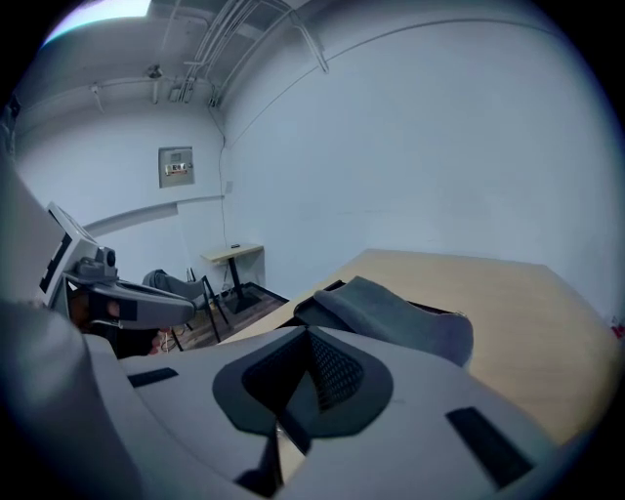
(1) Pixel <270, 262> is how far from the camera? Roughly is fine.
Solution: About 158 centimetres from the camera.
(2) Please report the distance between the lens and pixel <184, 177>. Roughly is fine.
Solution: Somewhere near 137 centimetres.
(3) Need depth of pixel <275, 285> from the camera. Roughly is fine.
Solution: The depth is 166 centimetres.
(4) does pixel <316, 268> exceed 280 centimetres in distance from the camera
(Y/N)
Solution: N
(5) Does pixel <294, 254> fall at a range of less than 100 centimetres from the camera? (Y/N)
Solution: N
